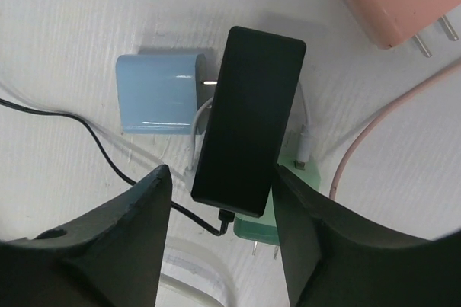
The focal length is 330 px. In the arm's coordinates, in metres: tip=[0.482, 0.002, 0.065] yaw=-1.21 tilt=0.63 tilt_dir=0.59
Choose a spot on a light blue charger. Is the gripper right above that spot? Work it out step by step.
Light blue charger: at (158, 78)
Where the gripper would land: (221, 171)
Gap right in the image ≈ -0.035 m
Gap up in the image ≈ 0.039 m
Image right, in the arm's axes = (cos(yaw), sin(yaw)) = (cos(-1.21), sin(-1.21)) = (0.353, -0.936)
Image up, in the arm's axes = (-sin(yaw), cos(yaw)) = (0.936, 0.353)
Move = gap right × image right + gap up × image up = -0.035 × (0.353, -0.936) + 0.039 × (0.936, 0.353) = (0.024, 0.047) m
Goal = tip + move = (0.482, 0.002) + (0.024, 0.047) = (0.506, 0.049) m
Distance to move = √(0.024² + 0.047²) = 0.053 m
Lined up (within 0.02 m)? 0.053 ≥ 0.02, so no
